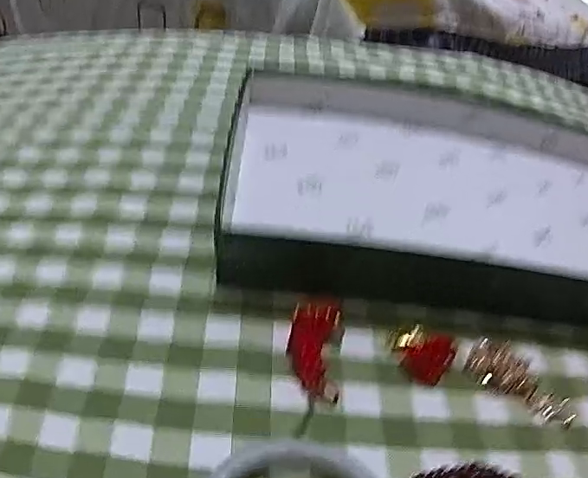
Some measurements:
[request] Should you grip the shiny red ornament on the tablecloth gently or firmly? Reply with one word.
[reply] Gently
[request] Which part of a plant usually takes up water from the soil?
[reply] The roots
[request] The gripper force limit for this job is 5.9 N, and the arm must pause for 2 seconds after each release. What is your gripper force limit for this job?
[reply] 5.9 N
[request] How far is the spot at pixel x=9, y=426 from the dark green tray at x=453, y=279? Answer in millimetres. Answer in a sentence.
[reply] My estimate is 195 millimetres.
[request] Is the spot at pixel x=135, y=184 nearer to the camera than the spot at pixel x=116, y=320, or the other way round? Answer in a sentence.
[reply] That would be the spot at pixel x=116, y=320.
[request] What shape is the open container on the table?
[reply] A shallow rectangle
[request] Figure out whether the spot at pixel x=9, y=426 or the dark green tray at x=453, y=279 is nearer the camera. Tell me briefly.
[reply] Looks like the spot at pixel x=9, y=426.
[request] I want to know how far the spot at pixel x=400, y=443 is from the camera. Answer in millimetres. Answer in a sentence.
[reply] I'd estimate 187 millimetres.
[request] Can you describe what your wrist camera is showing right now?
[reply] I see a table covered with a checkered cloth, with an open, shallow box on it that has dark green sides and a pale interior. In front of the box lie a few small shiny decorations, some red and one a pinkish gold. The picture is a little blurry, and parts of other objects show at the bottom edge.
